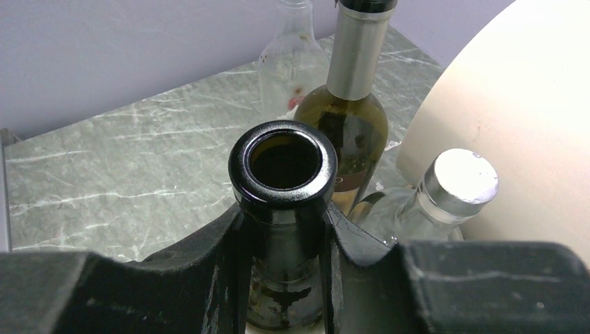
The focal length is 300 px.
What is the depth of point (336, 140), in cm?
21.0
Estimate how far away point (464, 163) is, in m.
0.154
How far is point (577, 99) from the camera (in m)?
0.193
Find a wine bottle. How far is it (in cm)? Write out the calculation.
Location: (341, 108)
Edge pixels: (301, 103), (383, 108)
Apparent size = sqrt((383 - 301)**2 + (108 - 103)**2) = 82 px
True size ~ 5.9 cm
Depth = focal length * true size / apparent size = 300 * 5.9 / 82 = 21.6 cm
